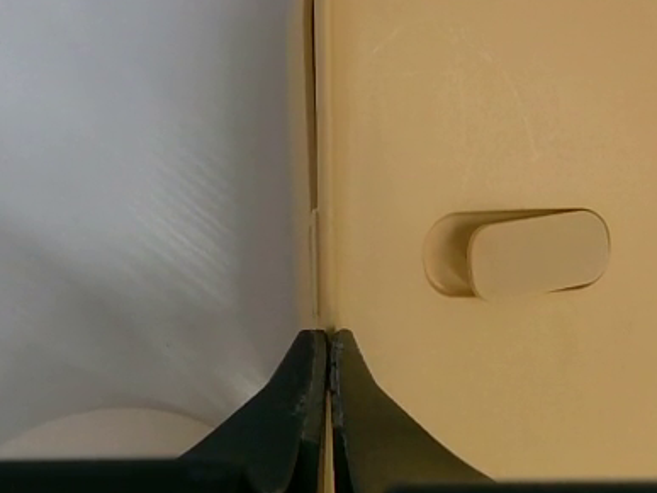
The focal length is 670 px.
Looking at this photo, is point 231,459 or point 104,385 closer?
point 231,459

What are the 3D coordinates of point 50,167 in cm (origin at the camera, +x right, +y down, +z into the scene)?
(-7.6, -2.1, 18.0)

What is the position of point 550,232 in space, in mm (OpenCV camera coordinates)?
(51, -3, 153)

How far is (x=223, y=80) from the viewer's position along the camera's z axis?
186mm

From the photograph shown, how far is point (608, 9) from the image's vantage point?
150mm

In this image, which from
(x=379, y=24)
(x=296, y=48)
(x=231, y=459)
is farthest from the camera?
(x=296, y=48)

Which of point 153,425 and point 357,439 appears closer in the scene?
point 357,439

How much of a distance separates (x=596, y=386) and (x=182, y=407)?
11.6 cm

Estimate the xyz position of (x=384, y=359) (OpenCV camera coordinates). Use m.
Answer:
(0.013, 0.026, 0.154)

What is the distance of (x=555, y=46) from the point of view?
0.15 meters

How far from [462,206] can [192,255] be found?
8.1 centimetres

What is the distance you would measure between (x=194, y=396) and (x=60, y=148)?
8.1cm

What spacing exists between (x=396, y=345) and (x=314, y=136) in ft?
0.17

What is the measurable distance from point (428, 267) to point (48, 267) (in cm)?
10.6

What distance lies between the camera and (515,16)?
0.480 ft

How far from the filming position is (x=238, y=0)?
0.601 feet

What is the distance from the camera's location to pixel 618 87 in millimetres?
153

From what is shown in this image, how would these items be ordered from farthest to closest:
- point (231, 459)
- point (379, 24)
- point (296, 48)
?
point (296, 48) → point (379, 24) → point (231, 459)

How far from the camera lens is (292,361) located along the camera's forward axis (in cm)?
12.2

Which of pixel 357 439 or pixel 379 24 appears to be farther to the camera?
pixel 379 24

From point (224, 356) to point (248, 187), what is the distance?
0.05 metres

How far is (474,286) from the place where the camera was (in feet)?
0.49

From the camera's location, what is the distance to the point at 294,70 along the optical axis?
0.611 feet
